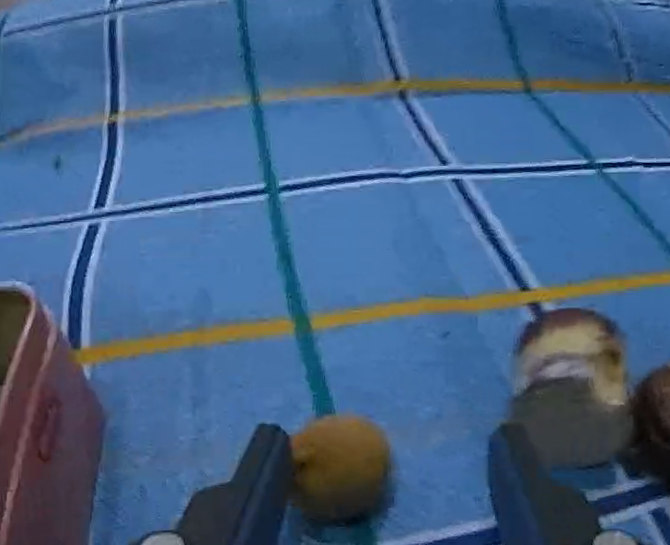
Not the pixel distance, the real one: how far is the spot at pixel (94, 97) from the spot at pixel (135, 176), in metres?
Roughly 0.077 m.
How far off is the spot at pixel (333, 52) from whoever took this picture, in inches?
Roughly 11.8 in.
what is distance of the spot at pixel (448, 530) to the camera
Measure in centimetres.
Roughly 12.9 cm.
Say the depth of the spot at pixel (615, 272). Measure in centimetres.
Roughly 19.8 cm.
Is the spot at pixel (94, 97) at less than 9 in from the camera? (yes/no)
No.
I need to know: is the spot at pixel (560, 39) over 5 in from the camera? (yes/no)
Yes.
